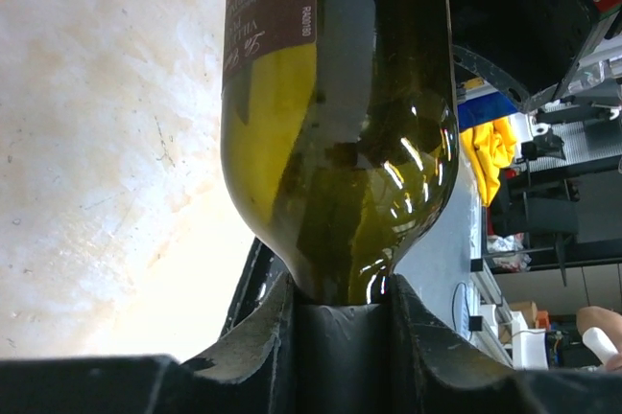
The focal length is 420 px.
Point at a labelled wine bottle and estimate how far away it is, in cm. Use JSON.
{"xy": [341, 131], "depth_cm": 10.2}
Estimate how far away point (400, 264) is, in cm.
54.0
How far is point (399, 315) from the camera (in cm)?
10.3
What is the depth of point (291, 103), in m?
0.102
